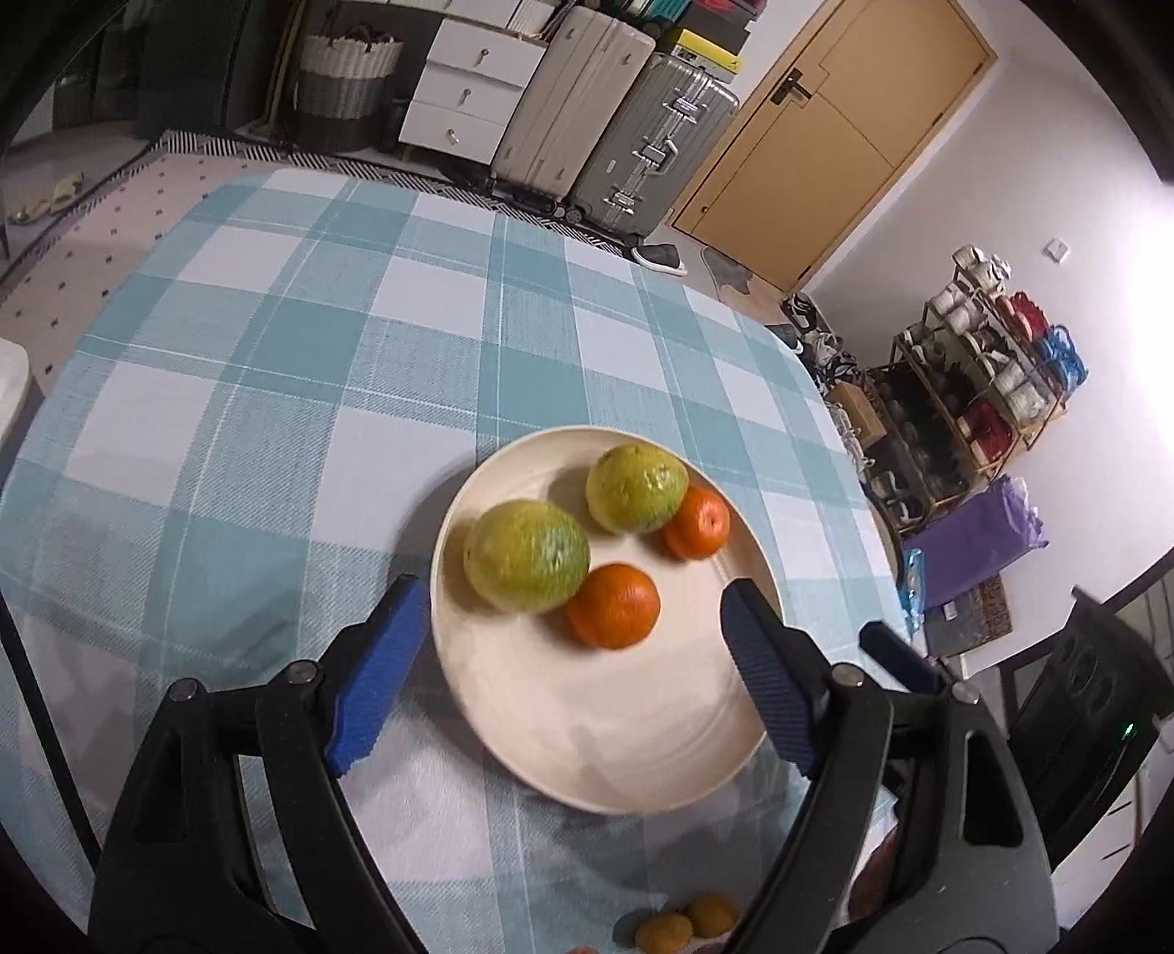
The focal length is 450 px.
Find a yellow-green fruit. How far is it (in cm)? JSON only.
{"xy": [527, 555], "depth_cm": 16.4}
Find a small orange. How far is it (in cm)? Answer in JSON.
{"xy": [613, 610], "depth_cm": 17.9}
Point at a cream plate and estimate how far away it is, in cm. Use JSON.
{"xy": [650, 726], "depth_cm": 18.8}
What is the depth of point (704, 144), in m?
1.21
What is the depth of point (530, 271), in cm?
35.3
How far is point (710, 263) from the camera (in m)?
1.94
